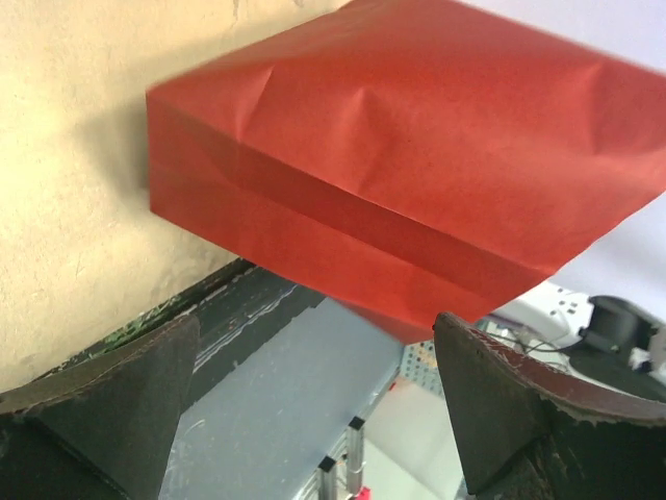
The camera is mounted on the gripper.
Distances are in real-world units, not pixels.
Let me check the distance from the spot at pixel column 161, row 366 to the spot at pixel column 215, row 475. approx 47.2 cm
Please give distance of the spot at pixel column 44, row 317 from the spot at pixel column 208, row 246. That's roughly 14.8 cm.
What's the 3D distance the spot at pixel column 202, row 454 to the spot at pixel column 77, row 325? Roughly 24.8 cm.
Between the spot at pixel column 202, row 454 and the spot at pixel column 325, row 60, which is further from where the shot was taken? The spot at pixel column 202, row 454, by depth.
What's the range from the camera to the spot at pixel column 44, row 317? Close to 28.1 cm.
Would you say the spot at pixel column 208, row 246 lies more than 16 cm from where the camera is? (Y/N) Y
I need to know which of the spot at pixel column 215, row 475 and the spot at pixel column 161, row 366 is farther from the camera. The spot at pixel column 215, row 475 sits farther back.
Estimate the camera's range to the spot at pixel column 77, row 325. Approximately 30.4 cm.
